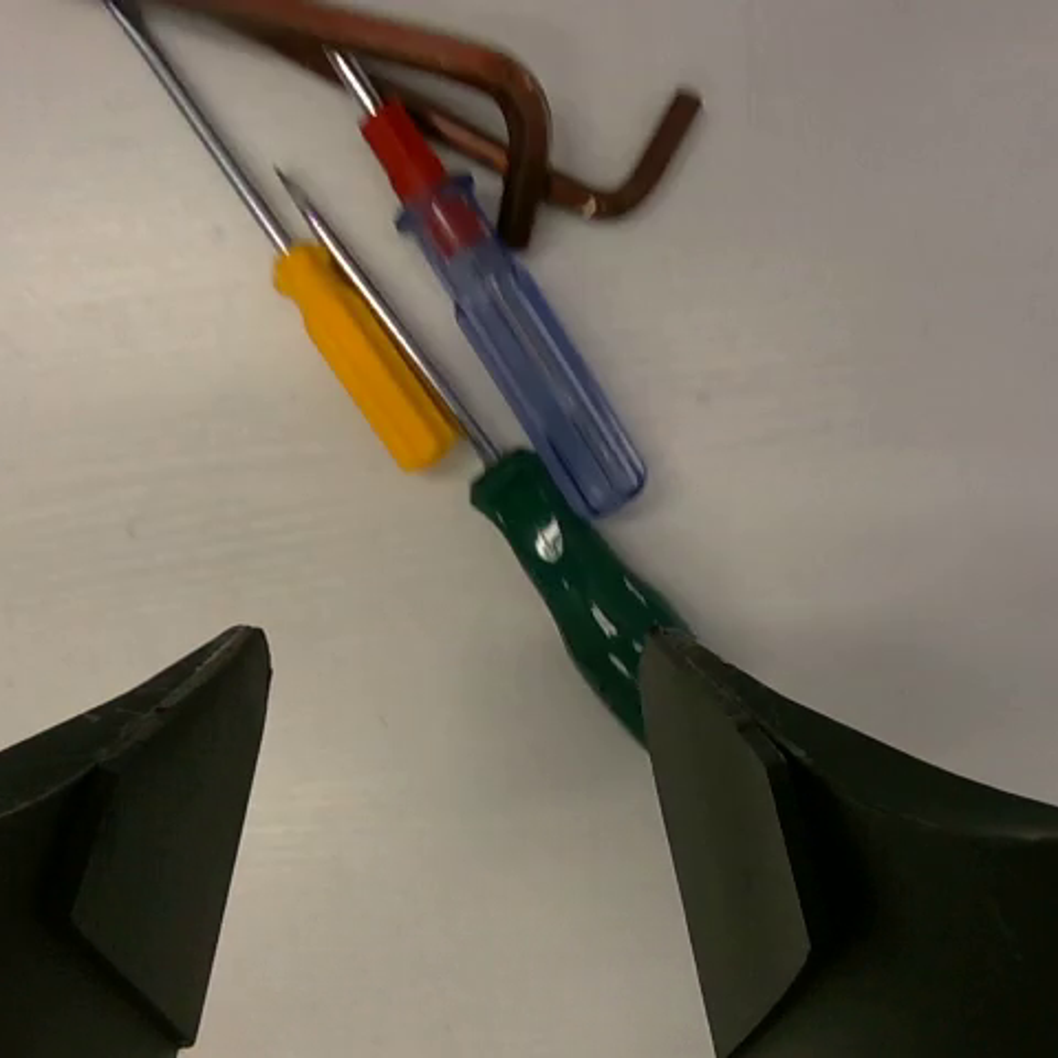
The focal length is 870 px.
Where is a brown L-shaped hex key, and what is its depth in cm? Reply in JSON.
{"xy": [422, 45], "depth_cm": 22.1}
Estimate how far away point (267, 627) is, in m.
0.257
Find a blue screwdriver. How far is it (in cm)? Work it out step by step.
Location: (514, 331)
Endpoints: (347, 56), (621, 506)
Span in pixels = √((621 - 347)² + (506 - 56)²) = 527 px
Actual span ≈ 14.0 cm
Depth = focal length × actual span / span in pixels = 870 × 14.0 / 527 = 23.1 cm
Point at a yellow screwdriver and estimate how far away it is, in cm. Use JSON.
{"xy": [353, 340], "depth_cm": 22.9}
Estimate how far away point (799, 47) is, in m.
0.227
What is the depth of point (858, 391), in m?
0.237
